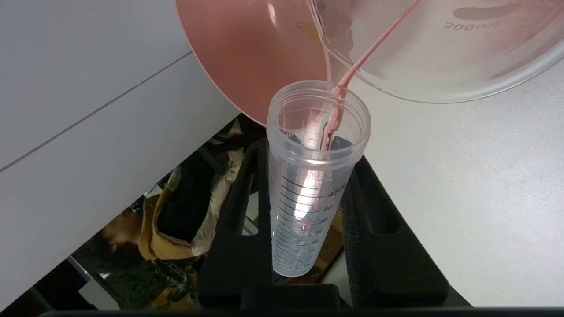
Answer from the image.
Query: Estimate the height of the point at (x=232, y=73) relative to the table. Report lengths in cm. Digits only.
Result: 6.6
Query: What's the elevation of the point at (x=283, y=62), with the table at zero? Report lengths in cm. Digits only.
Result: 2.8
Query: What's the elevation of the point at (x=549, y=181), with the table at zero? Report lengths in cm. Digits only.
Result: 0.0
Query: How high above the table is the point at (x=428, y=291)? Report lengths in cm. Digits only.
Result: 16.8
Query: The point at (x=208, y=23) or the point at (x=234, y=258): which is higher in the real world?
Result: point at (x=234, y=258)
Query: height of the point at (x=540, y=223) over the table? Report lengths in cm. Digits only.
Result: 0.0
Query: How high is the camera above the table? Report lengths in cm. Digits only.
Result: 19.7
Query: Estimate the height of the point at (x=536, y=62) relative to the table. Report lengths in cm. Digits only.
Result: 10.7
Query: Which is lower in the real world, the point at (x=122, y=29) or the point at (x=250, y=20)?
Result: point at (x=250, y=20)
